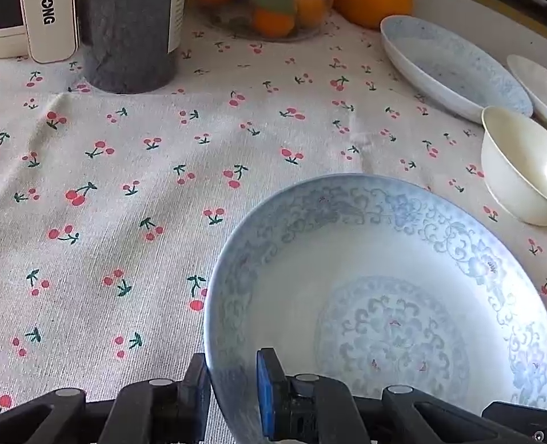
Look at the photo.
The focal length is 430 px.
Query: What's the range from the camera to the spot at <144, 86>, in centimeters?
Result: 27.8 cm.
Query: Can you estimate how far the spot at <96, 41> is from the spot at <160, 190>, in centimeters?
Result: 12.0 cm.
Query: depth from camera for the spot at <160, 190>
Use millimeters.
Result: 221 mm.
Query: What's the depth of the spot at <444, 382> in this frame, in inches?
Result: 7.1 in.
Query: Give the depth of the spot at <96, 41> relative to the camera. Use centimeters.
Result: 24.6 cm.
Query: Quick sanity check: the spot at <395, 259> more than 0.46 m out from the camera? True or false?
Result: False.
